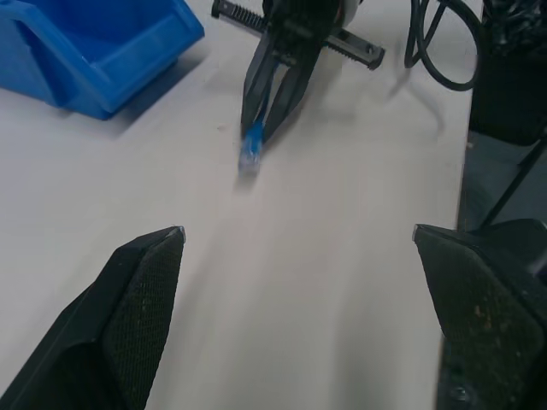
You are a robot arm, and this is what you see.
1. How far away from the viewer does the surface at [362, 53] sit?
230 millimetres, roughly.
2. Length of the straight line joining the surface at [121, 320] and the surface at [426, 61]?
Just about 287 millimetres.
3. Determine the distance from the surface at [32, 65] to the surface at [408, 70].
Estimated: 298 millimetres.
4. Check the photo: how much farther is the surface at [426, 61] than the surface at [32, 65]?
The surface at [426, 61] sits 46 millimetres further back.
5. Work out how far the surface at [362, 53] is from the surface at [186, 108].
approx 138 millimetres
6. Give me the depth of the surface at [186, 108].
That's 265 millimetres.
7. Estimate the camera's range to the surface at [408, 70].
306 millimetres, roughly.
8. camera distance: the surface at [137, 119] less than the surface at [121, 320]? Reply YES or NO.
NO
